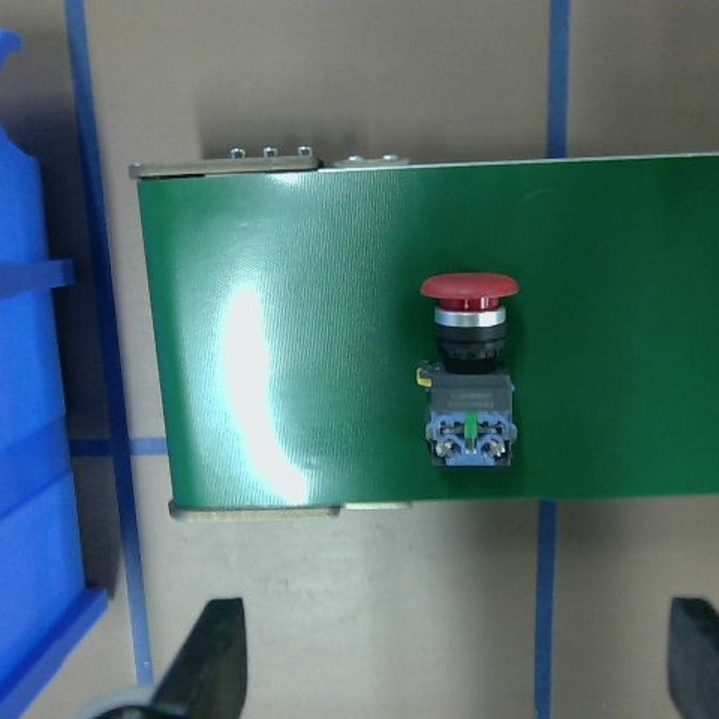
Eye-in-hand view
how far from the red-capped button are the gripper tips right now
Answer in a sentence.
The red-capped button lies roughly 5.9 inches from the fingertips.

